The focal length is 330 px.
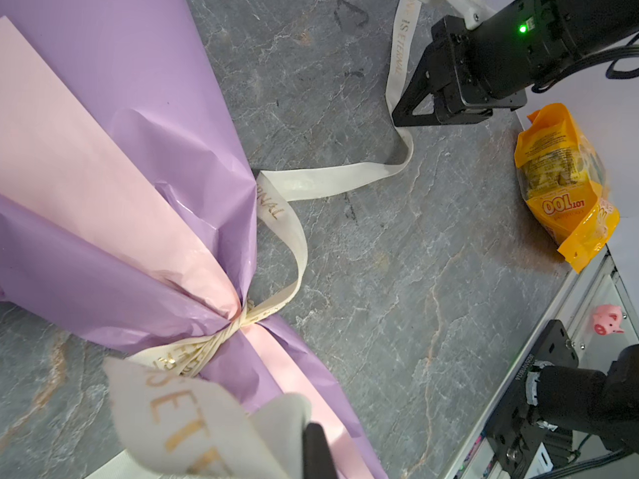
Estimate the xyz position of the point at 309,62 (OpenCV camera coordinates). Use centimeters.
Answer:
(-1.1, -15.5, 32.5)

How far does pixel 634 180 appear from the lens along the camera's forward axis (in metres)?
0.53

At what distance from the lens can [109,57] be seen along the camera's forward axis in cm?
15.1

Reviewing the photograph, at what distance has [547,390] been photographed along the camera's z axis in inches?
15.07

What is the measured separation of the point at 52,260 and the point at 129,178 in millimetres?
49

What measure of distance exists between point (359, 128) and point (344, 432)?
0.26m

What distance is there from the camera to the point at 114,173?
0.509 feet

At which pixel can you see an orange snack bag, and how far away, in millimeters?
(565, 184), 434 millimeters

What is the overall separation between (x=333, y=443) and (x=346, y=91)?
29.1 centimetres

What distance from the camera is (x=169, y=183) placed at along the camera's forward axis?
0.618 feet

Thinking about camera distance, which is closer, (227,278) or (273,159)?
(227,278)

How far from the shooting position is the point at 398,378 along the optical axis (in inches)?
12.36

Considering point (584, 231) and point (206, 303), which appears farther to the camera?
point (584, 231)

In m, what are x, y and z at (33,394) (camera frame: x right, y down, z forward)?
(-0.163, 0.082, 0.174)

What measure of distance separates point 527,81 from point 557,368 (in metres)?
0.30

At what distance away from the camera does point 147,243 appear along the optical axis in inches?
6.52

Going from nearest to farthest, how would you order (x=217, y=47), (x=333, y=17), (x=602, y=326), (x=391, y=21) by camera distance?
(x=217, y=47) < (x=333, y=17) < (x=391, y=21) < (x=602, y=326)

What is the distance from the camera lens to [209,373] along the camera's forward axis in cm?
19.2
